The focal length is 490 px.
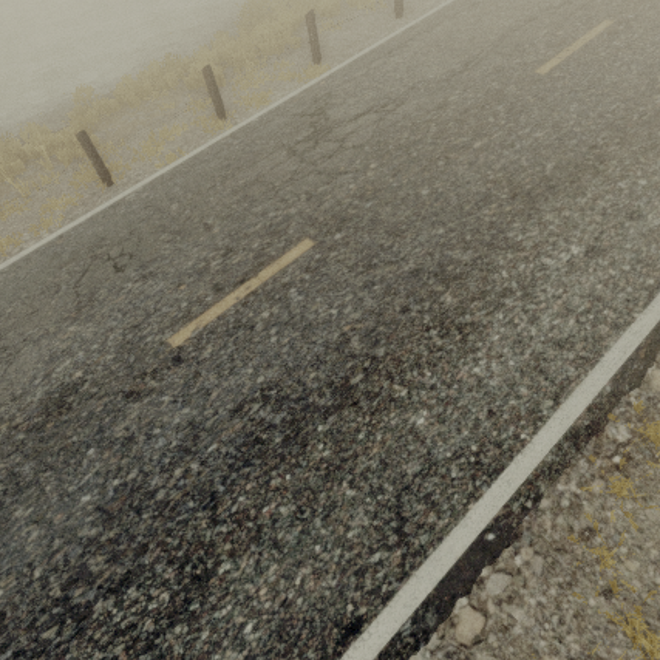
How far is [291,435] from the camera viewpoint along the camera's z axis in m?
4.87

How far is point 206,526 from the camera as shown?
14.6 ft

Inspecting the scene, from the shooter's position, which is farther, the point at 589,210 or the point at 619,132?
the point at 619,132

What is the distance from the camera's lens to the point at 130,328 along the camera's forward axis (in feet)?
19.8

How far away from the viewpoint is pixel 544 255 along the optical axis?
19.1 feet

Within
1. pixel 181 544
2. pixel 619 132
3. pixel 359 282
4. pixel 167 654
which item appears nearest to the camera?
pixel 167 654

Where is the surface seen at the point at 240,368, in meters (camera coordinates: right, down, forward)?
(-0.99, 0.42, 5.42)

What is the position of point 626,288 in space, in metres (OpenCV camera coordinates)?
(3.20, -0.46, 5.43)

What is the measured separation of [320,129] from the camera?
831 cm

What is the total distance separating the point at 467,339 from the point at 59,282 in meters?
5.59

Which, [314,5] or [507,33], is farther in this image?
[314,5]

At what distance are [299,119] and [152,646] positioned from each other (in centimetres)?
788

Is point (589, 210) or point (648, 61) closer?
point (589, 210)

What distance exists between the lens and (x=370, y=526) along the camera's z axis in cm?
430

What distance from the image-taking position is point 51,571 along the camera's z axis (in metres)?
4.38

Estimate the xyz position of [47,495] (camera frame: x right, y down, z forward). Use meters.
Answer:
(-2.77, 1.61, 4.83)

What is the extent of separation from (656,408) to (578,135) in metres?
4.24

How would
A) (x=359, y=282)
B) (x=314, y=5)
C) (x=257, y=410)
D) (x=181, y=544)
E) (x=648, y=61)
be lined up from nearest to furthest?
(x=181, y=544), (x=257, y=410), (x=359, y=282), (x=648, y=61), (x=314, y=5)

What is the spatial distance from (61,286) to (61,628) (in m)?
4.38

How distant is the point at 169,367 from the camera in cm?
557

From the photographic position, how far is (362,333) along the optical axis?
5489 millimetres

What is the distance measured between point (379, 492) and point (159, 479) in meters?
2.09

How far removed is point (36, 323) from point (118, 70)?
31.2 ft
